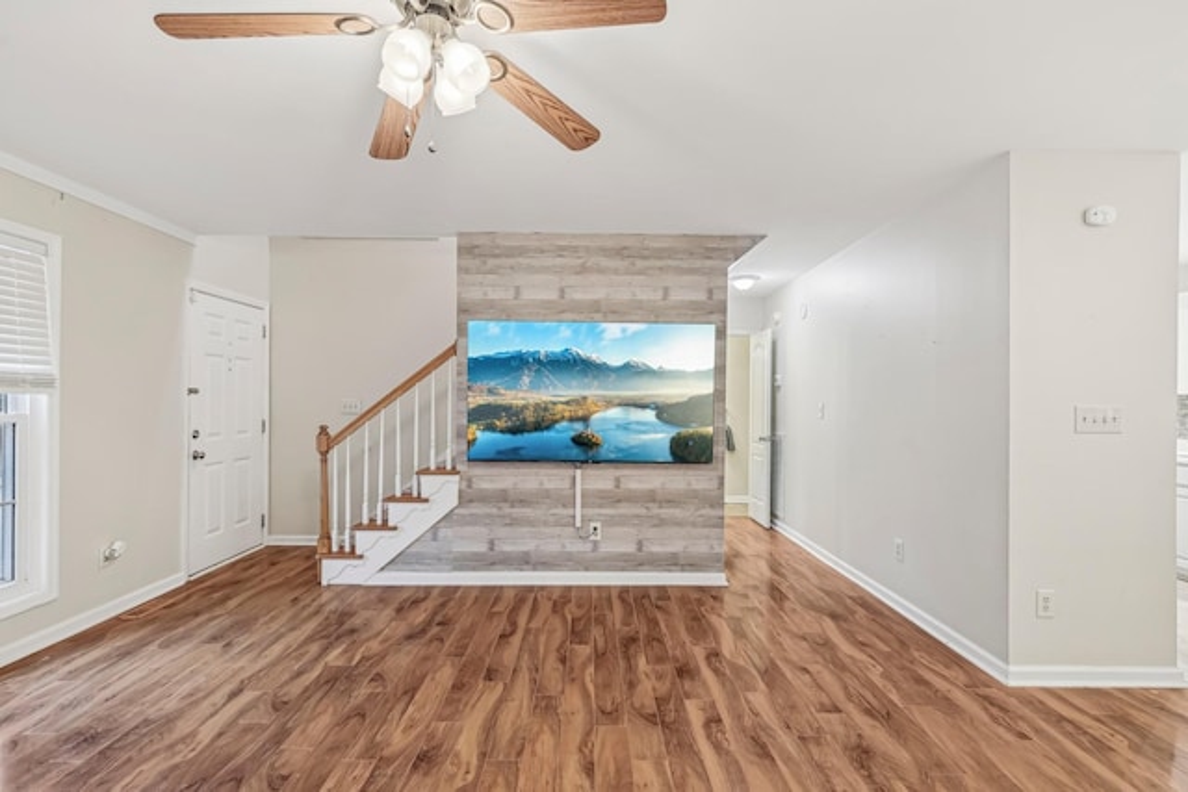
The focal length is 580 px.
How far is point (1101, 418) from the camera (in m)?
2.713
